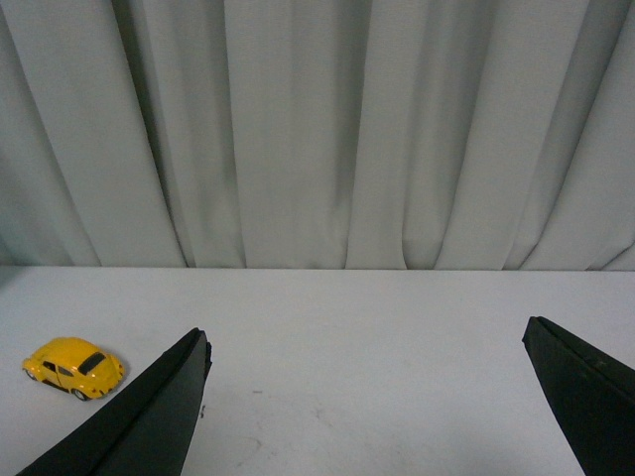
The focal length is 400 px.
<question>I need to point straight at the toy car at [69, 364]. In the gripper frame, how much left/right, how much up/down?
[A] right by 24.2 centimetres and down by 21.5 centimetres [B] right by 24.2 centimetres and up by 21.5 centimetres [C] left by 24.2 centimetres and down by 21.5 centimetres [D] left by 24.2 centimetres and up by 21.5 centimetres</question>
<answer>C</answer>
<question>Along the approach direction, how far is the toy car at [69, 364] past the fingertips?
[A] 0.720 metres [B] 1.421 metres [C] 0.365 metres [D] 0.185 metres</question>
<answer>D</answer>
